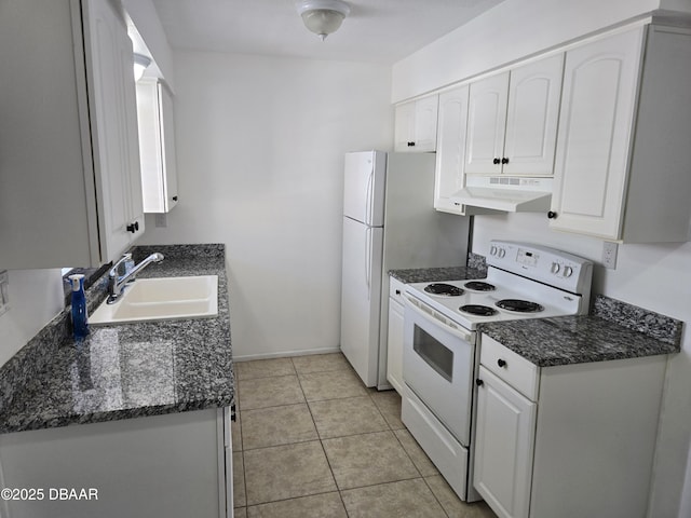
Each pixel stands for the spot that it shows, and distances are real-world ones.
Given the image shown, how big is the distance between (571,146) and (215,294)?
1898mm

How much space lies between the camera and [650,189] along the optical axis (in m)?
1.85

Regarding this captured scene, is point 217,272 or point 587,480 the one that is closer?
point 587,480

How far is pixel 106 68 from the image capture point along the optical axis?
1437mm

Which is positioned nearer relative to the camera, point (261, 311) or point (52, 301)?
point (52, 301)

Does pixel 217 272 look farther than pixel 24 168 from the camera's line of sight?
Yes

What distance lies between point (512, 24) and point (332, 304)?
2555mm

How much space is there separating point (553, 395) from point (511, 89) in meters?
1.49

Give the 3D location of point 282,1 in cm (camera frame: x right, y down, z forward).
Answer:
(-32, -132, 246)

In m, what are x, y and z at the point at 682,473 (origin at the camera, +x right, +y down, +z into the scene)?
(1.41, 0.90, 2.01)

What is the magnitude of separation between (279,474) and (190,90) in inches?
107

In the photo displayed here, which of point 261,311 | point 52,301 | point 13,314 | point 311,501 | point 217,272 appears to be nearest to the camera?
point 13,314

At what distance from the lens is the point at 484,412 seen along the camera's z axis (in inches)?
87.3

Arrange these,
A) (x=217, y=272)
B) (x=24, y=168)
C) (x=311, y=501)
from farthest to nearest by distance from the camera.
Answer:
(x=217, y=272) > (x=311, y=501) > (x=24, y=168)

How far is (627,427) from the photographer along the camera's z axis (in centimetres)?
202

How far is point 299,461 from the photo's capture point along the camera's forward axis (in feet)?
8.85

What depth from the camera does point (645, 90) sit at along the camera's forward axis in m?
1.75

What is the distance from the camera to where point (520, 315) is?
234 cm

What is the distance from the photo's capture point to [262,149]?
12.3 ft

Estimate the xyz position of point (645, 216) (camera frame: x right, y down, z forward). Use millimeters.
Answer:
(1164, -166, 1859)

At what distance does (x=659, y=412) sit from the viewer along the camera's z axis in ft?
6.71

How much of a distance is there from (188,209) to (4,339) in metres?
2.32

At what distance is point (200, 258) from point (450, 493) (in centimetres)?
242
